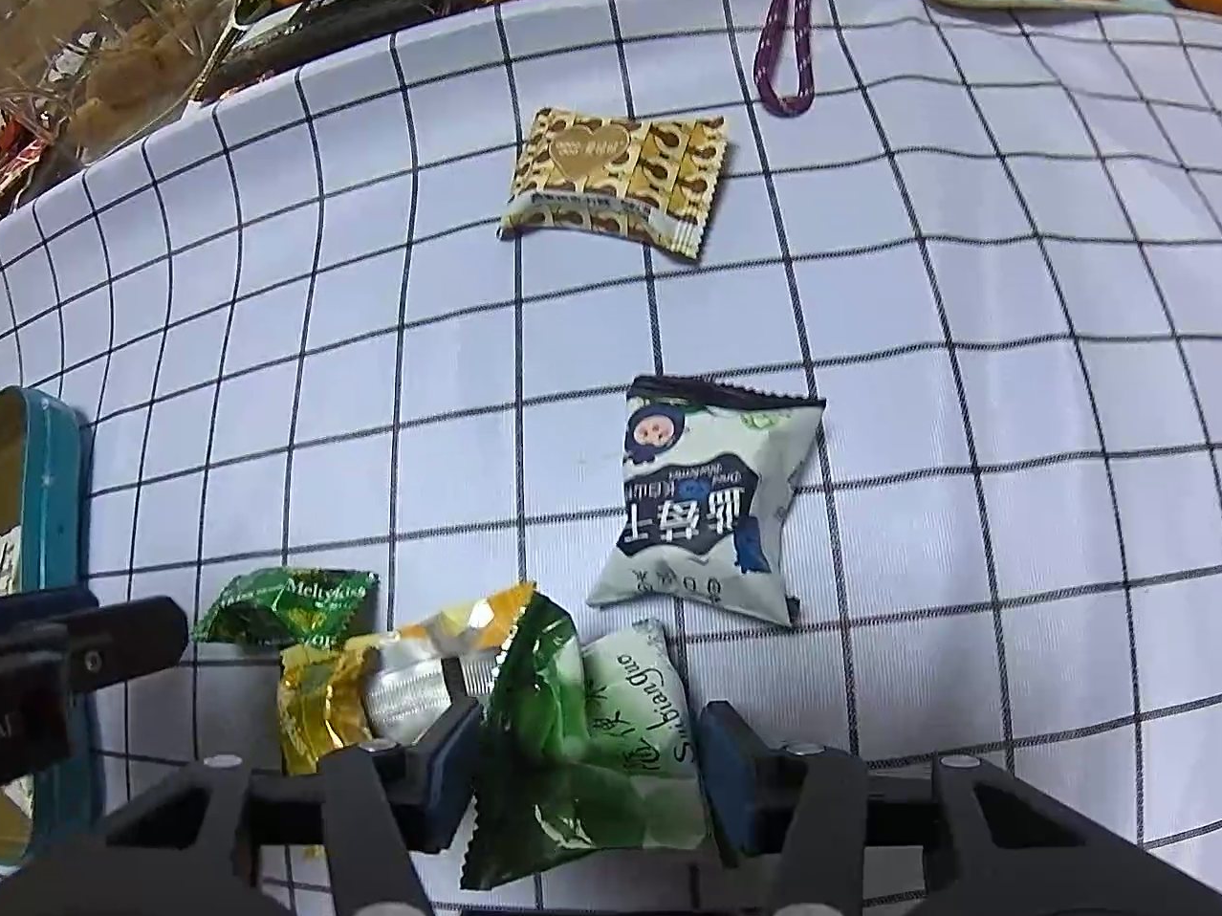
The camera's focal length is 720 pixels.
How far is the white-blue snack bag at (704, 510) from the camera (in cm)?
17.5
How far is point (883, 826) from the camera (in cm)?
8.3
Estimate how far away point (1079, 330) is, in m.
0.168
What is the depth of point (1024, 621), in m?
0.159
